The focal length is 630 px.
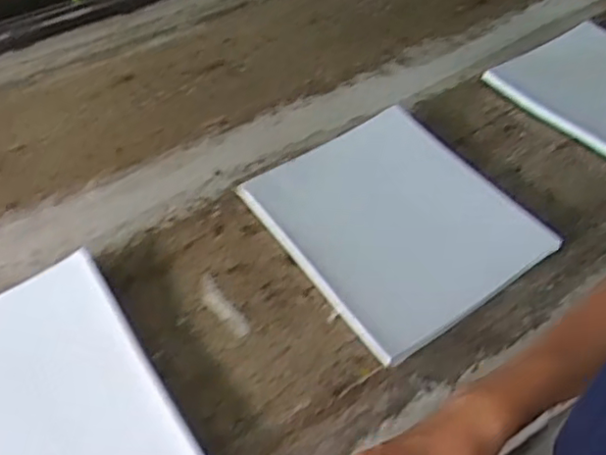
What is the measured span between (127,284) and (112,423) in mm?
132

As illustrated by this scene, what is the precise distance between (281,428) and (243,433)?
0.105 feet

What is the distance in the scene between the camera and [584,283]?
616 millimetres

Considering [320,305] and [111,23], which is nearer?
[320,305]

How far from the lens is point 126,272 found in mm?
635

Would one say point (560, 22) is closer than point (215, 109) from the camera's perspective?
No

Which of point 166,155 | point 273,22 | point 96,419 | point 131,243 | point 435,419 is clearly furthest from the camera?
point 273,22

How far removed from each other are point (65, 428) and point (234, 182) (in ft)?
1.040

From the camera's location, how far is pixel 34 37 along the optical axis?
3.171 ft

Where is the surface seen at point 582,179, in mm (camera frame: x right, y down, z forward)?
(317, -54, 715)

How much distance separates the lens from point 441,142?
0.746m

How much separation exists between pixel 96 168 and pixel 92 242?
0.396ft

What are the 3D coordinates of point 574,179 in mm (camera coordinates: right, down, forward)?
(308, -54, 719)

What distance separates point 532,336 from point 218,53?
1.983ft

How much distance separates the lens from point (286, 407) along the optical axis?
1.766 feet

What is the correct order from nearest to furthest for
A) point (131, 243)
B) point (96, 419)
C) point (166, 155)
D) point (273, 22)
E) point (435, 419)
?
point (435, 419)
point (96, 419)
point (131, 243)
point (166, 155)
point (273, 22)

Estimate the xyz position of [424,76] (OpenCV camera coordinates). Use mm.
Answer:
(166, -206, 865)

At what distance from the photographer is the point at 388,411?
1.751ft

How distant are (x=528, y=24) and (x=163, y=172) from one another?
24.04 inches

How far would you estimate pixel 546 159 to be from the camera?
2.445 feet

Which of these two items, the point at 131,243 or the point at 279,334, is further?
the point at 131,243

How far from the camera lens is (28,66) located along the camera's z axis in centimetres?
91.8

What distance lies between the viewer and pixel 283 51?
91.3 centimetres
